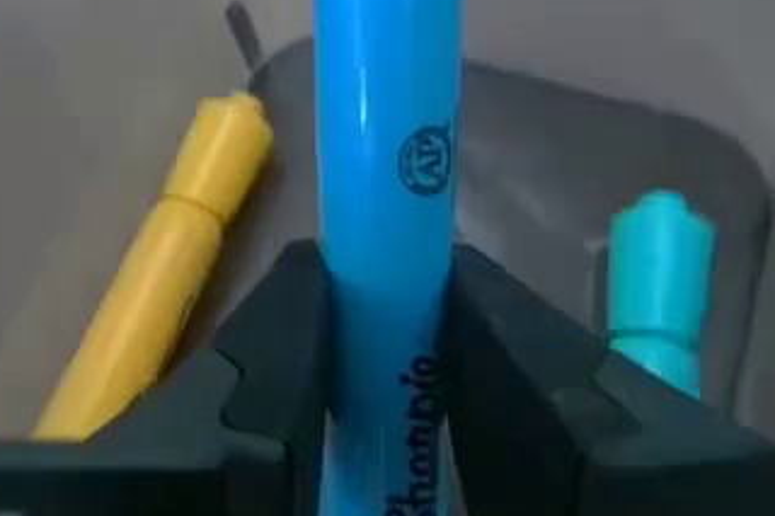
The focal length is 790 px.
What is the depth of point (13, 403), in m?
0.147
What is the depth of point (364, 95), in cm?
8.7
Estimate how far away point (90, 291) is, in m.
0.162
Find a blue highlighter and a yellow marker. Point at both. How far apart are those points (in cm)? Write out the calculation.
Blue highlighter: at (388, 190), depth ≈ 8.8 cm
Yellow marker: at (163, 253), depth ≈ 16.0 cm
Gap across the image ≈ 4.1 cm
Depth gap = 16.0 − 8.8 = 7.2 cm
Total distance = √(gap across the image² + depth gap²) = √(4.1² + 7.2²) = 8.3 cm
